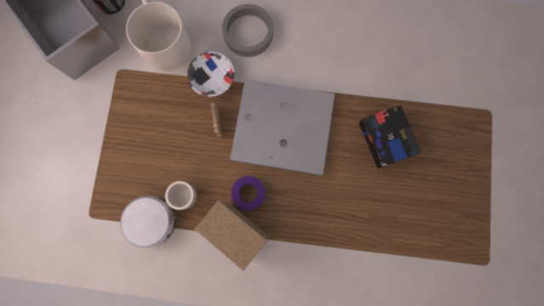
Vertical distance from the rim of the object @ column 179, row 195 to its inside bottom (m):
0.030
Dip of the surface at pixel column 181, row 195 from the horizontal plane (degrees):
0
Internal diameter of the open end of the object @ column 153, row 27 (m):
0.089
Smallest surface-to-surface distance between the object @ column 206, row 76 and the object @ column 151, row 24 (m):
0.020
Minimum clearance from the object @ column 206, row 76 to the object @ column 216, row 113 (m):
0.016
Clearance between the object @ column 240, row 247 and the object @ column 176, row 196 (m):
0.044
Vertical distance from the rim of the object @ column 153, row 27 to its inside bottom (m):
0.077
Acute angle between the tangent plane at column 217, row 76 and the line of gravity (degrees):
90
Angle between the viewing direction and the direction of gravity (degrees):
10
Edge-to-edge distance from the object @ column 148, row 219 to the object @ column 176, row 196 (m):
0.004
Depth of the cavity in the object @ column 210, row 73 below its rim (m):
0.021
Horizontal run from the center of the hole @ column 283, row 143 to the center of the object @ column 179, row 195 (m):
0.196
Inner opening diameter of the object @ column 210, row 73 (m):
0.078
